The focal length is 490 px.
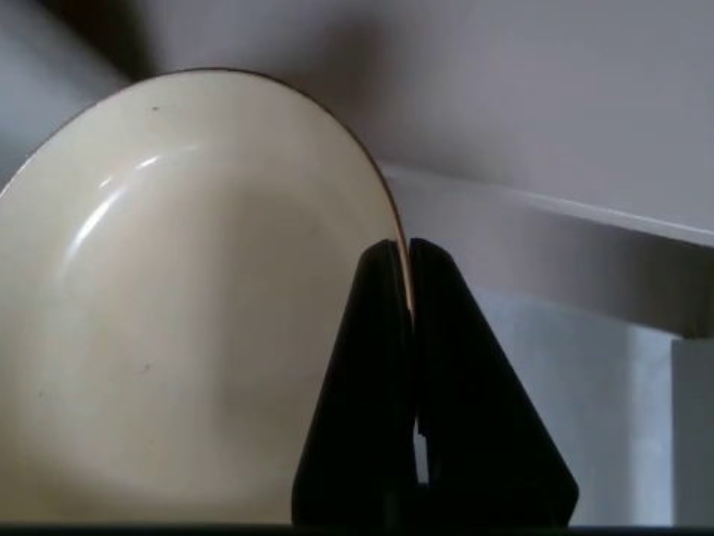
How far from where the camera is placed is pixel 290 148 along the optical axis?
0.144m

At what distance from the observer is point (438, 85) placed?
0.248 m

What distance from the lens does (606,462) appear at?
1.835 feet

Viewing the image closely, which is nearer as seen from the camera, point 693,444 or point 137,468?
point 137,468

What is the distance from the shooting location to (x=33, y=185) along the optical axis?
0.152m

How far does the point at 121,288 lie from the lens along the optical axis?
160mm

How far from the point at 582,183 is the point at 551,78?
0.057 meters

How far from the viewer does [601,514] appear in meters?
0.561

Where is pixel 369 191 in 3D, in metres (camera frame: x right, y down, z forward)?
(0.003, -0.020, 0.125)

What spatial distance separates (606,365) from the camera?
0.576m

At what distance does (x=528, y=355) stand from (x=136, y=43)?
0.523m

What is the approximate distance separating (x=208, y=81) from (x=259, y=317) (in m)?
0.070

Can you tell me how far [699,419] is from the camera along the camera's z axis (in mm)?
398

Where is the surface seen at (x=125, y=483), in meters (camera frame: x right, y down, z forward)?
(-0.068, 0.064, 0.145)

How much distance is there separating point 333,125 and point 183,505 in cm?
11.5

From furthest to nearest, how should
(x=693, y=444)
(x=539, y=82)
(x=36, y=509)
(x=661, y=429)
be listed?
(x=661, y=429)
(x=693, y=444)
(x=539, y=82)
(x=36, y=509)

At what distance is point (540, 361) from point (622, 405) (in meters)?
0.103

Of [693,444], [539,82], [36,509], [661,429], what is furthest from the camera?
[661,429]

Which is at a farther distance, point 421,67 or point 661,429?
point 661,429

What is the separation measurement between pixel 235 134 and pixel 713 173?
20.8 centimetres

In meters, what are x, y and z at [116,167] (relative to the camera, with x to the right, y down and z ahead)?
(-0.078, -0.033, 0.160)

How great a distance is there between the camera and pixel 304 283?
144mm

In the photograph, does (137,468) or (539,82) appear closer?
(137,468)
